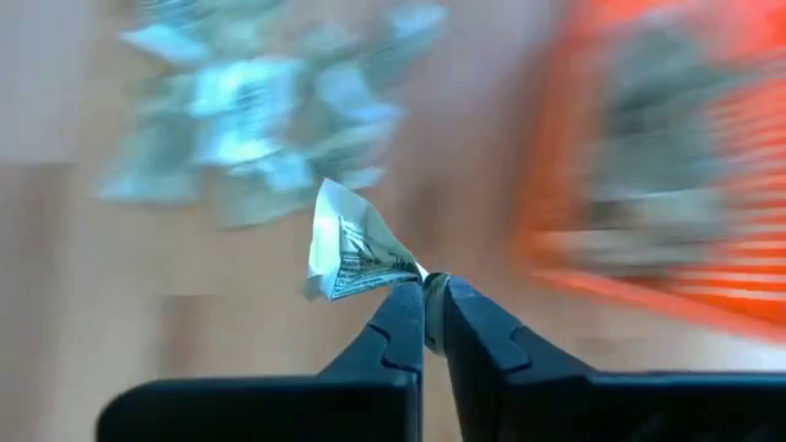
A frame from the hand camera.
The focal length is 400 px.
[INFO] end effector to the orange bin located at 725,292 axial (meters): 0.057
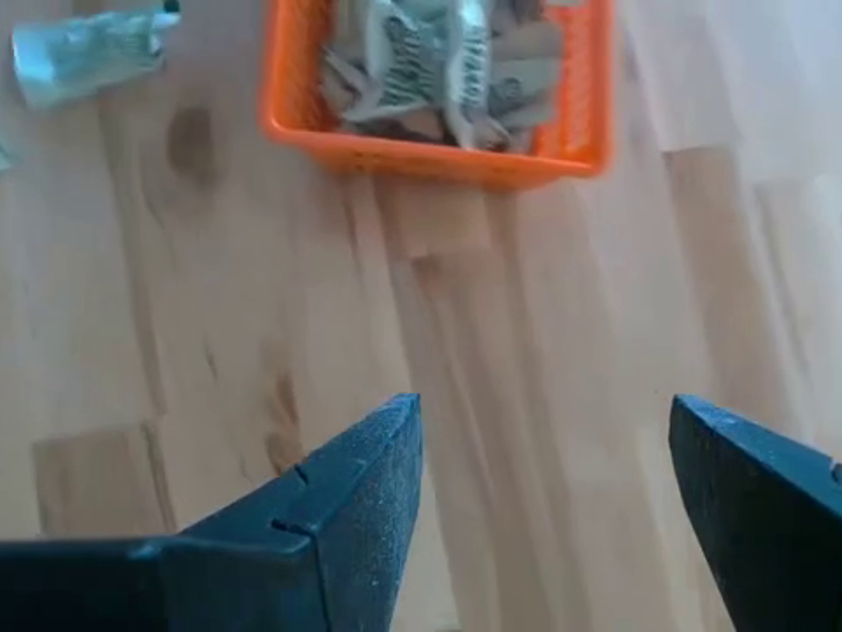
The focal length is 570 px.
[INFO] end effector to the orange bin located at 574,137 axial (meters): 0.126
